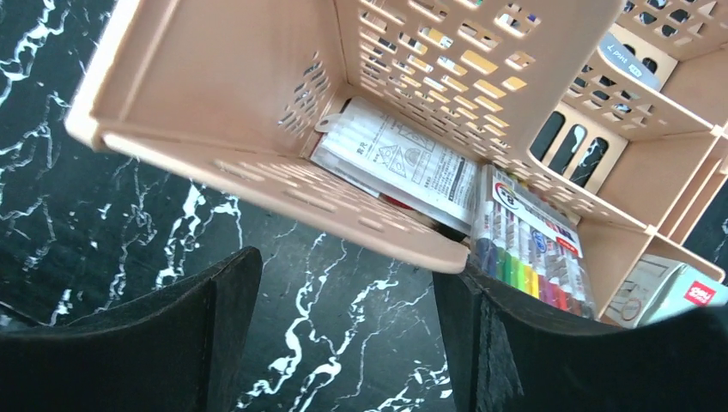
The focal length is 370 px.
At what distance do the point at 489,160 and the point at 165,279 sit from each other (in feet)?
1.041

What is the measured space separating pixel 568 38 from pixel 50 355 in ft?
0.531

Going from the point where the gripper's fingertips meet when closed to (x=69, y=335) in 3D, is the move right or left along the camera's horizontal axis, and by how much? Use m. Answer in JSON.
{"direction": "left", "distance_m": 0.036}

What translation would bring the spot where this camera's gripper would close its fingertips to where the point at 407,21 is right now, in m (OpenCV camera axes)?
(0.028, -0.106, 0.024)

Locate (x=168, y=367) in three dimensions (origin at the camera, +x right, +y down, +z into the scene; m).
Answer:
(-0.041, 0.033, 0.078)

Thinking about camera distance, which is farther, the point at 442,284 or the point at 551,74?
the point at 551,74

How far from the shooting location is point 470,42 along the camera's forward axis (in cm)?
16.2

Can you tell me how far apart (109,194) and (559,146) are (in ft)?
1.380

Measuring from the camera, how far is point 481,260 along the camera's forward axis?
225mm

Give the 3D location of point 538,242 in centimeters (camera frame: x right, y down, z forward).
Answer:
(12.4, 2.3, 26.4)

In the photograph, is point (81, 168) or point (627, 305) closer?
point (627, 305)

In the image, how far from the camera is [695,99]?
0.299 metres

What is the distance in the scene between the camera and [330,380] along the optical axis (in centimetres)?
36.9

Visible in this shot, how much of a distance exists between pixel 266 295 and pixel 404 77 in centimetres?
23.8

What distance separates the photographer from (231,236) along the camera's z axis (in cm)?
35.1

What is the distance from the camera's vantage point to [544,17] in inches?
5.04

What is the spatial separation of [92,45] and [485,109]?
1.135 feet

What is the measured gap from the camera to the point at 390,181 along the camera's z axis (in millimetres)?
306

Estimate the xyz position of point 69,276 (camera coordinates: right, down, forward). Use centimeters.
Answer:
(-28.4, 6.5, 35.5)

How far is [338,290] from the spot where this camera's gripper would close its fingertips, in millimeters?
218

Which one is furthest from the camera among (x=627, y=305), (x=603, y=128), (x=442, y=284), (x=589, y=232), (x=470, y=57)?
(x=603, y=128)

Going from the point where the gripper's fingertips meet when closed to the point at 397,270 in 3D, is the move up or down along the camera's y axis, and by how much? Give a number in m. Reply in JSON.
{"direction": "down", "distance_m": 0.041}

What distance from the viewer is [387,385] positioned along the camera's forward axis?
0.370 meters

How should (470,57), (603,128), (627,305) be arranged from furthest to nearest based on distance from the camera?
(603,128), (627,305), (470,57)

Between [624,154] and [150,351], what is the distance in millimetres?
393

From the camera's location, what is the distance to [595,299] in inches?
10.82

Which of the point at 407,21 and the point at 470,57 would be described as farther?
the point at 470,57
